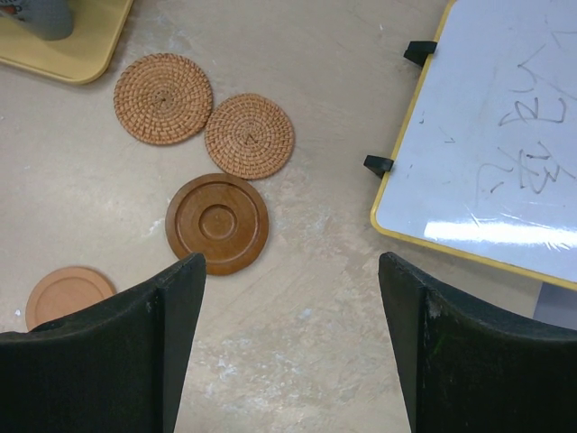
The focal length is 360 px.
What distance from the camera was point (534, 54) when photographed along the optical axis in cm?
34.9

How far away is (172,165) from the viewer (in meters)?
0.391

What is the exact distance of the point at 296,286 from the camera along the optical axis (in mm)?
388

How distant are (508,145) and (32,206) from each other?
489 millimetres

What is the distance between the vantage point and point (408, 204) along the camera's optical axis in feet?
1.193

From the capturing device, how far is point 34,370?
5.3 centimetres

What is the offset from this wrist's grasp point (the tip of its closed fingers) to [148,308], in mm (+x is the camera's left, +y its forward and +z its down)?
(37, -57, 7)

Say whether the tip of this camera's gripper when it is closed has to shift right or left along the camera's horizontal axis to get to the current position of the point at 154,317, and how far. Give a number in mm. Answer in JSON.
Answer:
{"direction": "left", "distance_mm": 37}

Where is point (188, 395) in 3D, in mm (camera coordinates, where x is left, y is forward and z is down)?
(110, 365, 181)

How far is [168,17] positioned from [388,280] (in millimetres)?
420

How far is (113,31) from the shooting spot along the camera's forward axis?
1.307 ft

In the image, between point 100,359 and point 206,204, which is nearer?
point 100,359

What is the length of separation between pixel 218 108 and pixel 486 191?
0.292 metres

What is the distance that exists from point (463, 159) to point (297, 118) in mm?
184

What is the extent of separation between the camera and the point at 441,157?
362 millimetres

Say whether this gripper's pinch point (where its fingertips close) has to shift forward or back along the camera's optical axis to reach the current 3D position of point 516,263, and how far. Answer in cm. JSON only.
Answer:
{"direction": "forward", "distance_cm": 15.5}

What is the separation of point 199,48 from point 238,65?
0.049 meters

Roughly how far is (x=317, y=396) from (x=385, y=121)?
0.319 meters

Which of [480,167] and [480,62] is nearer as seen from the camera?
[480,167]

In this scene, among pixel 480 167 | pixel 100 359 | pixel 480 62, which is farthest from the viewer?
pixel 480 62

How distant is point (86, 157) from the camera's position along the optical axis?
1.259 feet

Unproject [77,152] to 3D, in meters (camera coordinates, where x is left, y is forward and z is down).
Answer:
(0.237, 0.384, -0.076)

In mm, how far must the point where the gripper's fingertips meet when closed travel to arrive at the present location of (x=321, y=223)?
251

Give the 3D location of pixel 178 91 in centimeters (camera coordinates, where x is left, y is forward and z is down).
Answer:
(13.0, 39.6, -14.6)

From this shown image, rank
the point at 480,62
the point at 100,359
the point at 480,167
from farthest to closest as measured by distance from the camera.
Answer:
the point at 480,62
the point at 480,167
the point at 100,359

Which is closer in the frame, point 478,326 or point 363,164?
point 478,326

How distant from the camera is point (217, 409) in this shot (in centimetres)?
36.6
